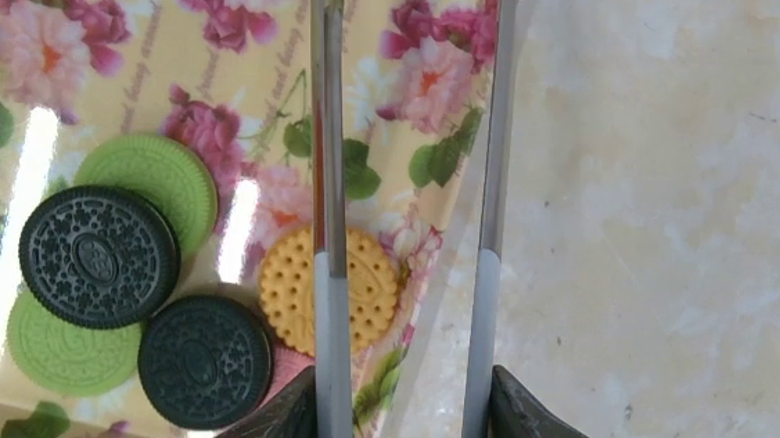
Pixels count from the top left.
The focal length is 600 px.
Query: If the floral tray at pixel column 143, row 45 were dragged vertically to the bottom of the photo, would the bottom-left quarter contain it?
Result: yes
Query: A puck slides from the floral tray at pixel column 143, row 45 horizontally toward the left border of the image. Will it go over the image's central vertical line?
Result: no
